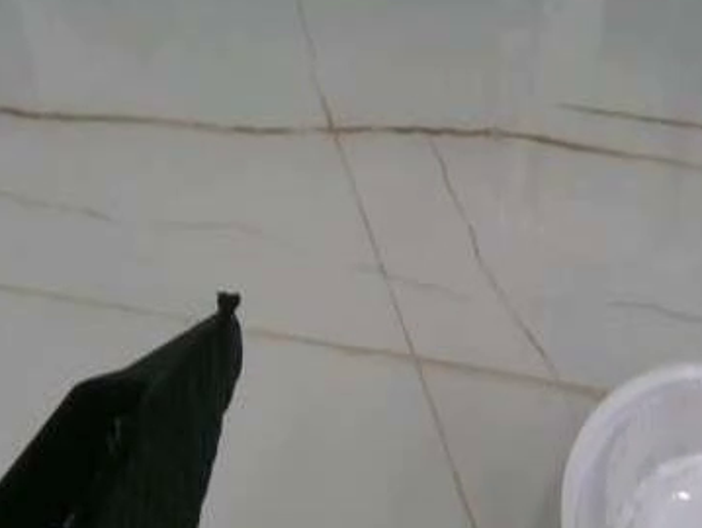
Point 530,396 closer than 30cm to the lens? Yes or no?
yes
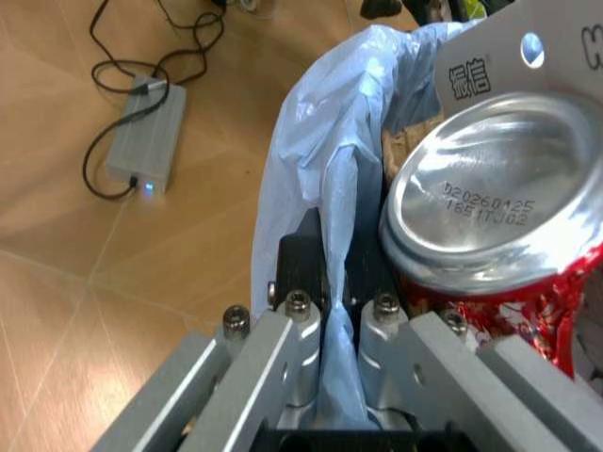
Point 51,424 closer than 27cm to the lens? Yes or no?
no
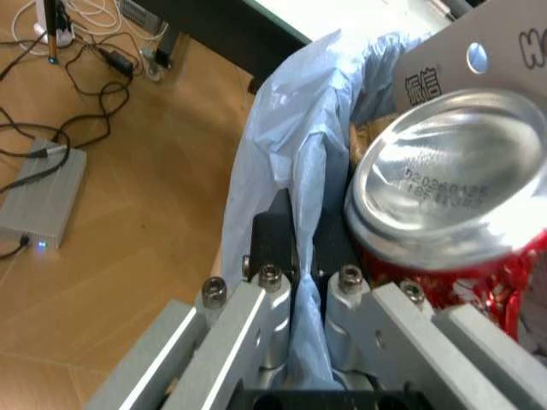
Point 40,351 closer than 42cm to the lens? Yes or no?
no
